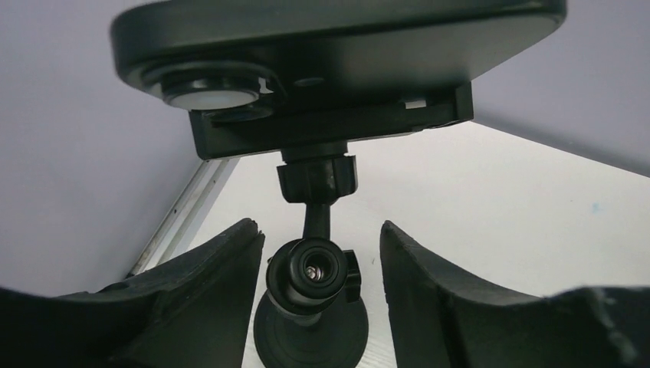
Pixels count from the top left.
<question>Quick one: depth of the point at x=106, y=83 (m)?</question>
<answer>0.263 m</answer>
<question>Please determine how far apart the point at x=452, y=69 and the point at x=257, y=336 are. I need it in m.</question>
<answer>0.304 m</answer>
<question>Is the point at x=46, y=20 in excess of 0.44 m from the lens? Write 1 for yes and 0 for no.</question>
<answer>0</answer>
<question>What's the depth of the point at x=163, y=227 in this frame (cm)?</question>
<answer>39.6 cm</answer>
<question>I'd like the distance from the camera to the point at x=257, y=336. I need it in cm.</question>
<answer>31.1 cm</answer>
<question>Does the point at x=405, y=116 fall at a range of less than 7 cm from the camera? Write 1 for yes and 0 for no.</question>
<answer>0</answer>
